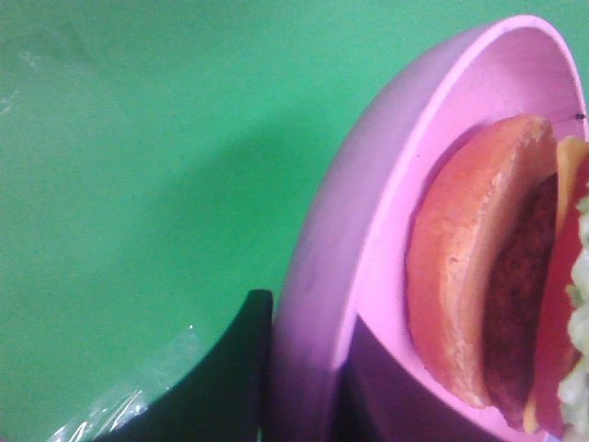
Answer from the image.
Operator: the depth at the pink plate located at (368, 231) (centimeters)? Digits only.
Robot: 8.7
Operator: Out of pixel (314, 129) and the burger located at (497, 277), which is closer in?
Robot: burger located at (497, 277)
Operator: From the camera, how far is pixel (303, 334) (centimeters)? Digits only.
Robot: 8.7
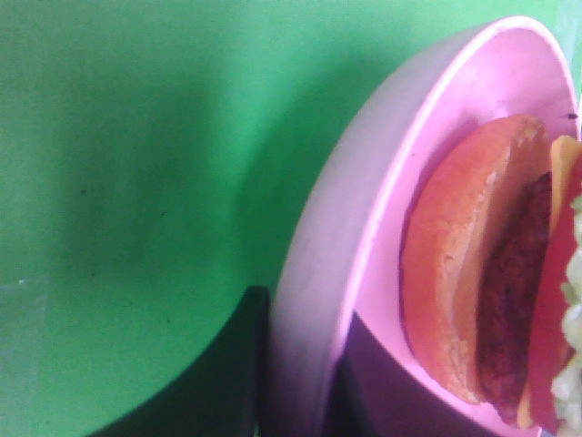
Operator: the depth at pixel (238, 257) (centimeters)? Digits only.
Robot: 15.3
Operator: Out of the pink plate located at (364, 228) and pixel (437, 388), which is closer in?
Robot: pink plate located at (364, 228)
Operator: From the camera, how far is pixel (193, 175) (centimeters)? Digits only.
Robot: 13.8
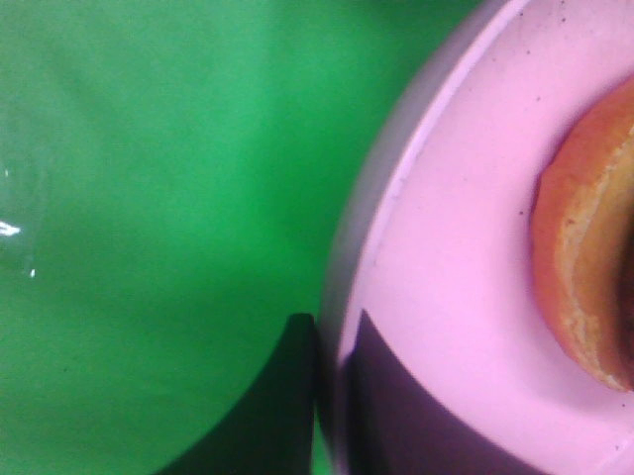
Operator: the depth at pixel (179, 137) (centimeters)? Digits only.
Robot: 18.5
Operator: From the camera, how far is the bottom bun located at (583, 266) (centimeters)? Digits only.
Robot: 13.0
